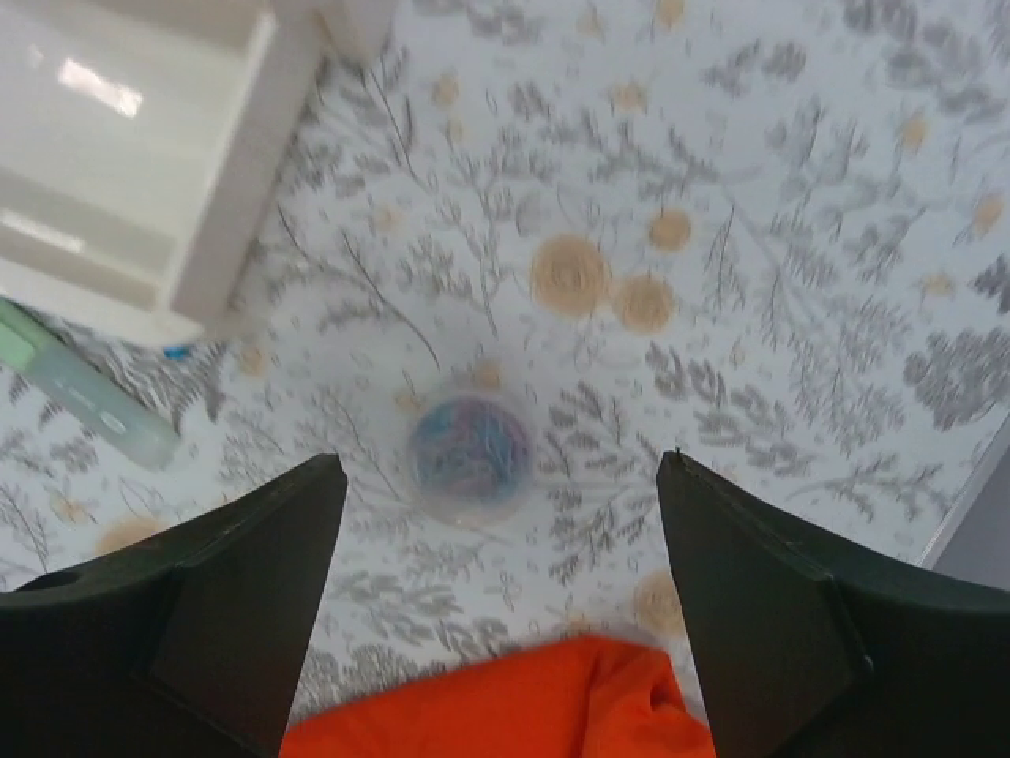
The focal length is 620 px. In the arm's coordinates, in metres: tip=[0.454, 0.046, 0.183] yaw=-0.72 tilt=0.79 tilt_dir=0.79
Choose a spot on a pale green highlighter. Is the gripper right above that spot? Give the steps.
Pale green highlighter: pixel (142, 435)
Where the gripper would land: (486, 397)
Gap right in the image ≈ -0.168 m
Gap up in the image ≈ -0.017 m
Image right, in the arm's axes = (cos(yaw), sin(yaw)) = (cos(-0.72), sin(-0.72)) = (0.752, -0.659)
Image up, in the arm's axes = (-sin(yaw), cos(yaw)) = (0.659, 0.752)
Move = gap right × image right + gap up × image up = -0.168 × (0.752, -0.659) + (-0.017) × (0.659, 0.752) = (-0.138, 0.098) m
New position = tip + move = (0.454, 0.046) + (-0.138, 0.098) = (0.316, 0.144) m
Distance to move = √((-0.138)² + 0.098²) = 0.169 m
Lined up (within 0.02 m)? 0.169 ≥ 0.02, so no
